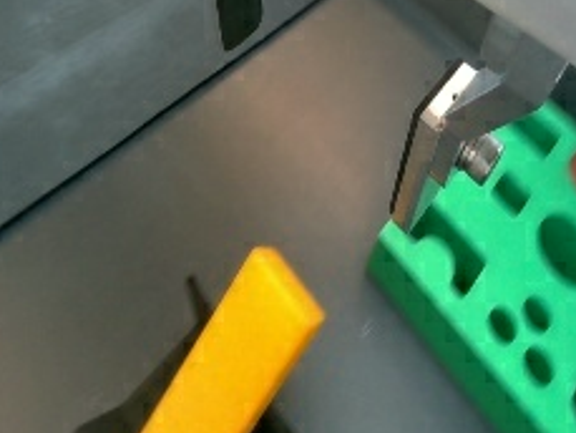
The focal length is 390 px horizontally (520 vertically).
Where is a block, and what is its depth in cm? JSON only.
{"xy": [267, 315], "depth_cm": 22.7}
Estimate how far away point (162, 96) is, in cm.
41.5
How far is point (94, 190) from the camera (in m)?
0.378
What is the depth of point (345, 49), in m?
0.490
